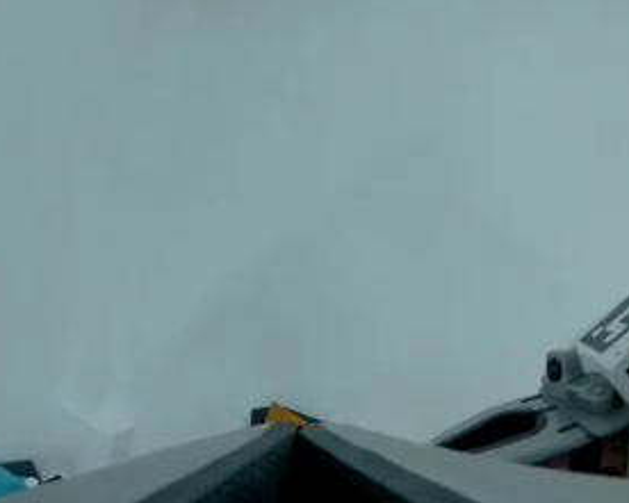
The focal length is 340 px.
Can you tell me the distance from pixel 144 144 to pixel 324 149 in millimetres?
625

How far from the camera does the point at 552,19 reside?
2.766ft

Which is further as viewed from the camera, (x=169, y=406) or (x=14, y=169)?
(x=169, y=406)

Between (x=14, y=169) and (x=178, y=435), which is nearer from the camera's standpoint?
(x=14, y=169)

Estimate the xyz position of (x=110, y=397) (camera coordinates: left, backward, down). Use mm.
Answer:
(705, -1023, 505)

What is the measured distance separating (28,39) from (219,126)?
0.638 metres

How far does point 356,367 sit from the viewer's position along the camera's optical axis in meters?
0.876

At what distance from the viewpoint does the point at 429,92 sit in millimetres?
908

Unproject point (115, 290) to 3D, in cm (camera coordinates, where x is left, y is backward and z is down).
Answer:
(67.4, -105.5, 12.8)

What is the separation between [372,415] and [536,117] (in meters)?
0.935

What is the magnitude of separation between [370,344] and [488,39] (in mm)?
955

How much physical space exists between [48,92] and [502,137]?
1327 millimetres

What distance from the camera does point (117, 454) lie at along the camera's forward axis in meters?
1.005

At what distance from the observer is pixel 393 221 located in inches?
35.58

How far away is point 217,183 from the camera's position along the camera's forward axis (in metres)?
1.014

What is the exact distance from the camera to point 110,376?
40.56 inches

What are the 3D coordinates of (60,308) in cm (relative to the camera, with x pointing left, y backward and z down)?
(87.9, -101.2, 19.3)

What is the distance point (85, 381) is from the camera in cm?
103.2

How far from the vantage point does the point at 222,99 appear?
1.035 metres

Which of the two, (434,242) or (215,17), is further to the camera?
(215,17)

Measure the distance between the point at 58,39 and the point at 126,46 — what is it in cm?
31.4
